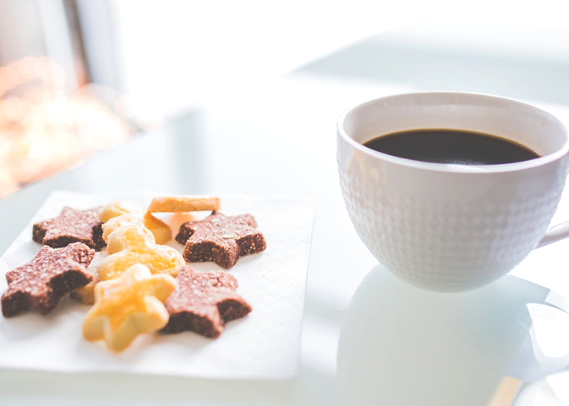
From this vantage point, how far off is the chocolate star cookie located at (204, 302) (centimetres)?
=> 37.6 centimetres
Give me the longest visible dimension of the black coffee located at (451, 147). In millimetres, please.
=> 77 millimetres
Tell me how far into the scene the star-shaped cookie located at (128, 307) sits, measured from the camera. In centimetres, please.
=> 36.7 centimetres
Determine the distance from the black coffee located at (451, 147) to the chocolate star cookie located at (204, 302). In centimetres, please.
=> 13.0 centimetres
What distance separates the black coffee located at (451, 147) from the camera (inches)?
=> 16.1 inches
